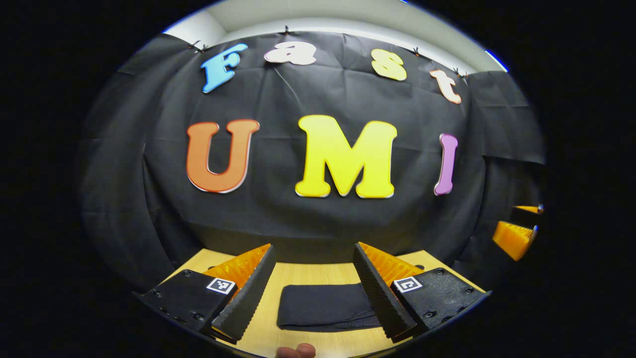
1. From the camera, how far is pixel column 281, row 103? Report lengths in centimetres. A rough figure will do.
46
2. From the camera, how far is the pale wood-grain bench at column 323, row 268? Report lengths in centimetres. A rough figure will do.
58
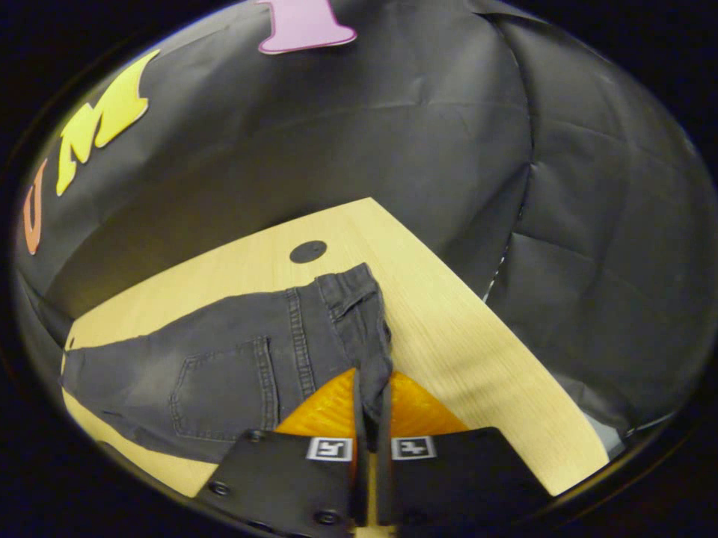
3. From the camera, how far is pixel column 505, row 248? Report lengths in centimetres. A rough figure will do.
57
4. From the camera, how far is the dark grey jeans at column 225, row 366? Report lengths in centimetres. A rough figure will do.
16
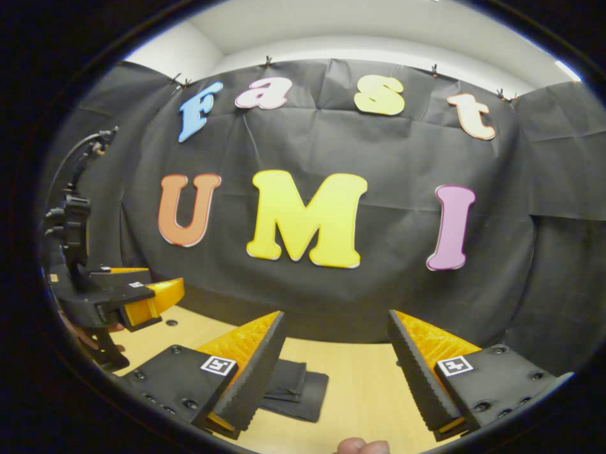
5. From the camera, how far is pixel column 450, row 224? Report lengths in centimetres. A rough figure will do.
50
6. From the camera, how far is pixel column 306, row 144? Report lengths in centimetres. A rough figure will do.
60
